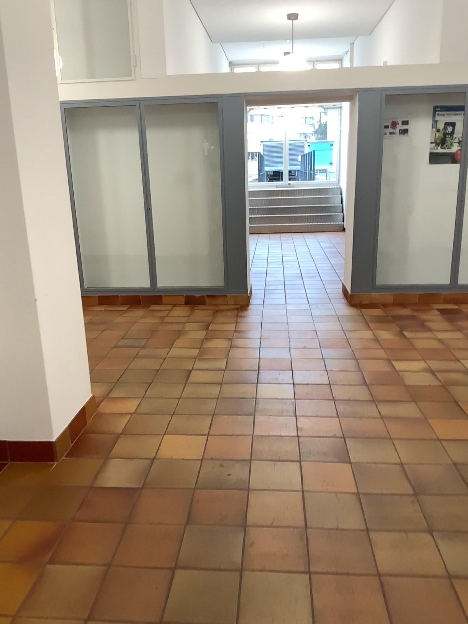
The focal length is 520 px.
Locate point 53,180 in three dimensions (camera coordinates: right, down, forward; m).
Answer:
(-0.93, -0.65, 2.69)

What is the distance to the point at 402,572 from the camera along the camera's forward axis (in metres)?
1.92

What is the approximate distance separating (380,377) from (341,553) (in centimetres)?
183

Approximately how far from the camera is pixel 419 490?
7.86 feet

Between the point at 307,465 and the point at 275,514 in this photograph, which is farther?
the point at 307,465

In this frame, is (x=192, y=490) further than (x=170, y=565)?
Yes

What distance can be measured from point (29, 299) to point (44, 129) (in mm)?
849

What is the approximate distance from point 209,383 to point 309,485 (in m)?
1.36

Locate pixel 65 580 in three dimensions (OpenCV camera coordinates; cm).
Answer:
(-62, 102, 192)

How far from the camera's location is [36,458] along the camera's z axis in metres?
2.70

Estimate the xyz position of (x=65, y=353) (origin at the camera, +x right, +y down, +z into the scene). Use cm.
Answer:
(-91, 26, 283)

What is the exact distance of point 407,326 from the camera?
4.83m

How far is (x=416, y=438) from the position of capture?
2834mm

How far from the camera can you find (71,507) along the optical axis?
234 cm

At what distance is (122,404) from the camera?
10.9ft

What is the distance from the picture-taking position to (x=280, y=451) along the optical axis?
276 centimetres

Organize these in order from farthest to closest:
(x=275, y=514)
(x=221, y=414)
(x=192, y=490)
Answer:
(x=221, y=414) > (x=192, y=490) > (x=275, y=514)

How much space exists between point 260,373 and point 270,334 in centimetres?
92

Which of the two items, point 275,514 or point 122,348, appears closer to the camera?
point 275,514

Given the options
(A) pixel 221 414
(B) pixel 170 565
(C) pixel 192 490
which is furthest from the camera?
(A) pixel 221 414

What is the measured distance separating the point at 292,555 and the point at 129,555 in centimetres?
64

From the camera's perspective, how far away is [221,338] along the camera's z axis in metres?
4.61

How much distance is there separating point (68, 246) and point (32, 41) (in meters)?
1.00
